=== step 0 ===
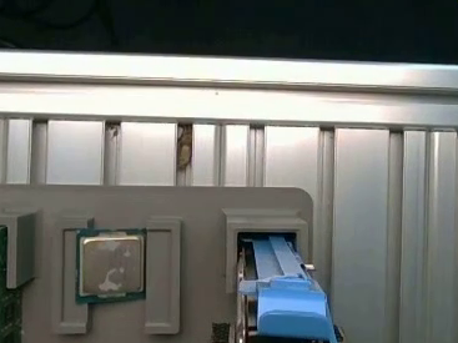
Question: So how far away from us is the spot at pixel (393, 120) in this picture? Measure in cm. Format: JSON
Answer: {"answer_cm": 27.8}

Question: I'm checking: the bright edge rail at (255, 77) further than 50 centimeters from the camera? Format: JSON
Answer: {"answer": false}

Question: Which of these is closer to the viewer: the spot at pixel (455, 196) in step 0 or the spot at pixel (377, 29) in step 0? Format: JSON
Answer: {"answer": "spot at pixel (455, 196) in step 0"}

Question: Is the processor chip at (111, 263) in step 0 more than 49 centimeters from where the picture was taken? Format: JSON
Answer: {"answer": false}

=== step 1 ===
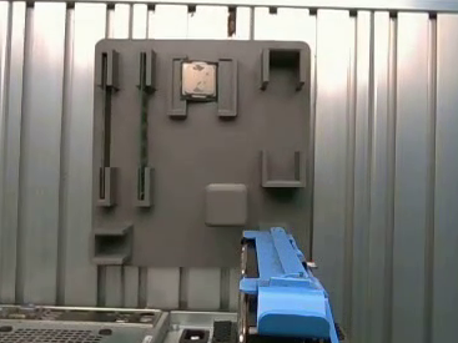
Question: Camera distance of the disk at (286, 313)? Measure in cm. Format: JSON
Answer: {"answer_cm": 11.4}

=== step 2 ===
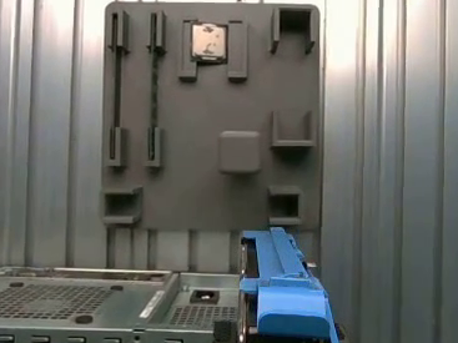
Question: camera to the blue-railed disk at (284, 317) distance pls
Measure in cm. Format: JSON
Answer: {"answer_cm": 11.7}

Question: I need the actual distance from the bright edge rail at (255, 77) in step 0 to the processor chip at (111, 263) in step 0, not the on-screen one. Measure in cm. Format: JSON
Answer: {"answer_cm": 12.7}

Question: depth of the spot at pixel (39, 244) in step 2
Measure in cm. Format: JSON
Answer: {"answer_cm": 48.8}

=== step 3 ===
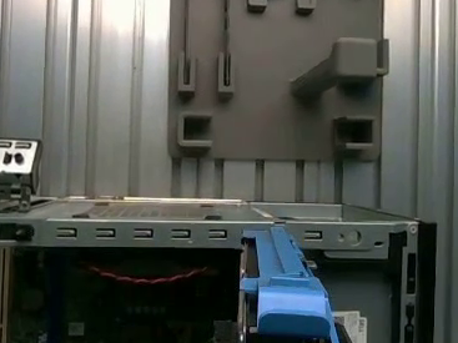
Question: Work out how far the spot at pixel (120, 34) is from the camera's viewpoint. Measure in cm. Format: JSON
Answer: {"answer_cm": 46.5}

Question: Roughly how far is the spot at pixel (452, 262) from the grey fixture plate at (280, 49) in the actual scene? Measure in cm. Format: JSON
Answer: {"answer_cm": 27.9}

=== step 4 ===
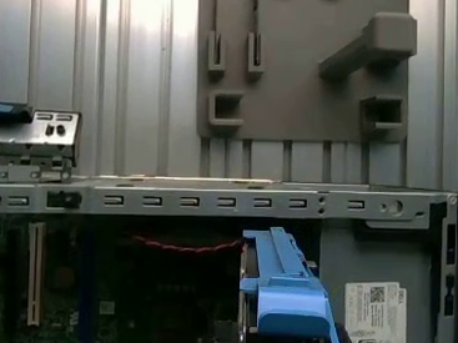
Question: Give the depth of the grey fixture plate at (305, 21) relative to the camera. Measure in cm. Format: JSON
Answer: {"answer_cm": 47.0}

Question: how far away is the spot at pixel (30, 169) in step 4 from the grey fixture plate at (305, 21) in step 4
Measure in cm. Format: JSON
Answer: {"answer_cm": 28.5}

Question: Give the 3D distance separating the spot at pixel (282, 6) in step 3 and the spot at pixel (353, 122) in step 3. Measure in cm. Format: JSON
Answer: {"answer_cm": 13.2}

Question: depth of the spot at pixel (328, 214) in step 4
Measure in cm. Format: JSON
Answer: {"answer_cm": 30.5}

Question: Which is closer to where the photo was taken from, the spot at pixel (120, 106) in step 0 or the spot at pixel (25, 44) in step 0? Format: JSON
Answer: {"answer": "spot at pixel (120, 106) in step 0"}

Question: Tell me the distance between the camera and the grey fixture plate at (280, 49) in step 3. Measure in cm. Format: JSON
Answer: {"answer_cm": 47.0}

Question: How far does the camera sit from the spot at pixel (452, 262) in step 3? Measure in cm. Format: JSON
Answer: {"answer_cm": 49.8}

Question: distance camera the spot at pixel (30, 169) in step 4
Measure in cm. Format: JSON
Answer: {"answer_cm": 33.4}

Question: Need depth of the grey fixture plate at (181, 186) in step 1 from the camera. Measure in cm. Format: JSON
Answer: {"answer_cm": 47.4}

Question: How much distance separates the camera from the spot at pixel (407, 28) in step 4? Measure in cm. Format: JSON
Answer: {"answer_cm": 33.7}

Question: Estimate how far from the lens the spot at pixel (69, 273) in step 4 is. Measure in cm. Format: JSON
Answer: {"answer_cm": 43.9}

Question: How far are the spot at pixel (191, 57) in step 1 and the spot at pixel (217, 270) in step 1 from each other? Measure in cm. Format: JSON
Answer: {"answer_cm": 20.6}

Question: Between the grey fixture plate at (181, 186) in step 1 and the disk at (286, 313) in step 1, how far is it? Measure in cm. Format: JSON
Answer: {"answer_cm": 36.5}

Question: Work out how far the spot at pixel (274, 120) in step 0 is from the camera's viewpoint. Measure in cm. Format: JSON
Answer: {"answer_cm": 27.9}

